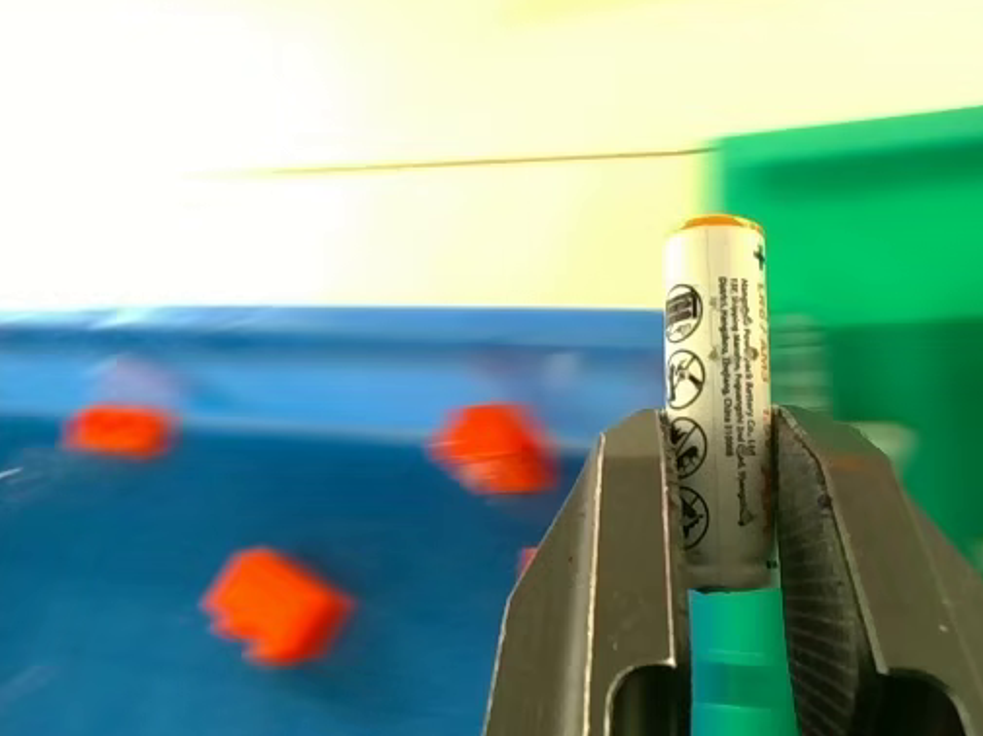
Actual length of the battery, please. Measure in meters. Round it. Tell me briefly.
Physically, the battery is about 0.05 m in length.

